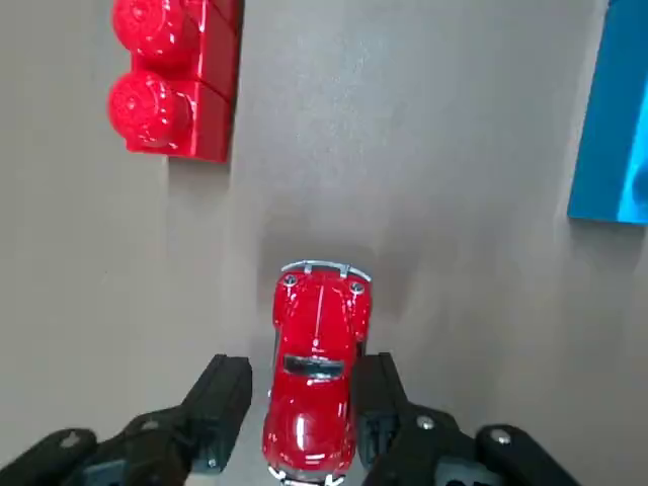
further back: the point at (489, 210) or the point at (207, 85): point at (489, 210)
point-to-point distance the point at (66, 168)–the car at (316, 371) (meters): 0.166
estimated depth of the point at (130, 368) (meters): 0.215
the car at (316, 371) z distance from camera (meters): 0.164
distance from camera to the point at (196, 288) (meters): 0.206
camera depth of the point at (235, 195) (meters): 0.198
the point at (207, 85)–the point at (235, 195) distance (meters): 0.055
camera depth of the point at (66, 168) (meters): 0.203
